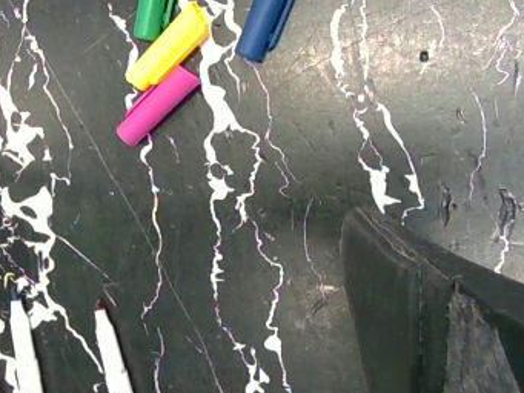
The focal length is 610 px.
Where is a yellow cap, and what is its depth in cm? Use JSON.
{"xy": [186, 34], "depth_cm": 24.7}
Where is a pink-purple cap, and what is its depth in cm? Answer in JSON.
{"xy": [162, 99], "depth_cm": 25.1}
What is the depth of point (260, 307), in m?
0.25
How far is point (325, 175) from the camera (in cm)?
24.3
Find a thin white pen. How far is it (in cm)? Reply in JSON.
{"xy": [114, 372], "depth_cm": 26.8}
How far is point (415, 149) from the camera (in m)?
0.23
